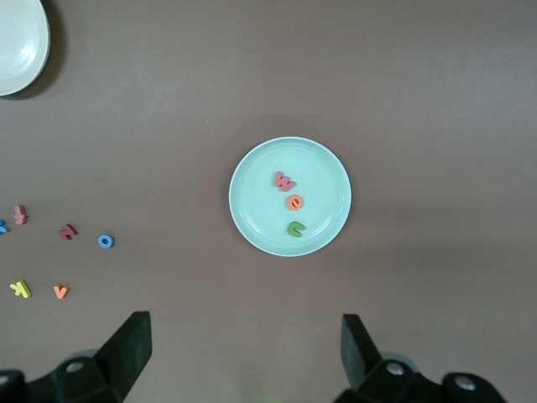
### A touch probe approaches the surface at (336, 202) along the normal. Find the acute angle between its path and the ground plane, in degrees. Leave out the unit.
63

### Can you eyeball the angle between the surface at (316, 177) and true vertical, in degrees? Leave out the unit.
86

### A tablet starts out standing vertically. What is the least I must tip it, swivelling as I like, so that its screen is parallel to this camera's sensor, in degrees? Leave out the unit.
78

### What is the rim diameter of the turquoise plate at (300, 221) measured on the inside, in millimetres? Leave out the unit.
188

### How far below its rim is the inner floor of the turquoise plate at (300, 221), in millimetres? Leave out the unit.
19

